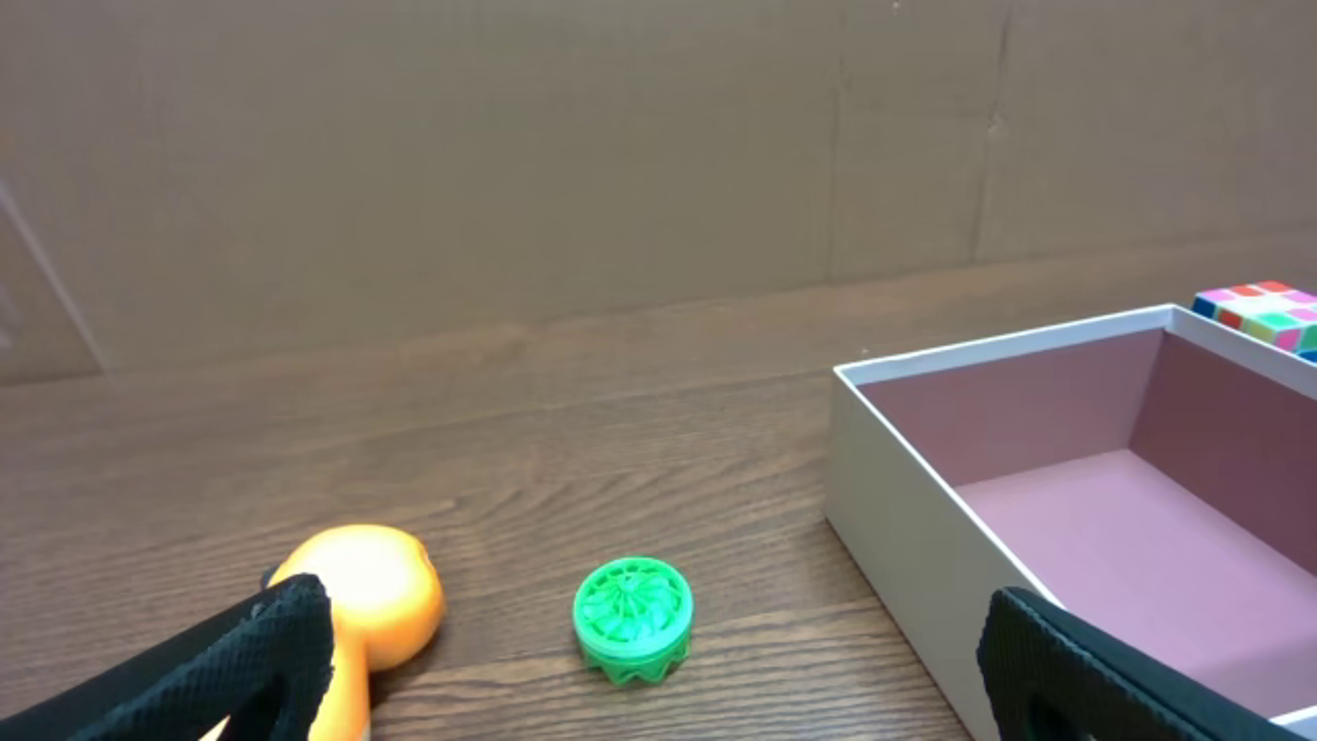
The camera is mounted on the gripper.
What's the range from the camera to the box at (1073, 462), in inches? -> Looks like 14.7 in.
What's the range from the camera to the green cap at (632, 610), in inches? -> Looks like 11.0 in.
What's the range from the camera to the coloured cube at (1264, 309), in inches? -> Looks like 15.6 in.
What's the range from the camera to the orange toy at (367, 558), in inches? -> Looks like 10.7 in.
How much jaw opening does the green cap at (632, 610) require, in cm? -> I'd say 4.8 cm.
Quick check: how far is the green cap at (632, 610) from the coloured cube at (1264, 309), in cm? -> It comes to 41.6 cm.
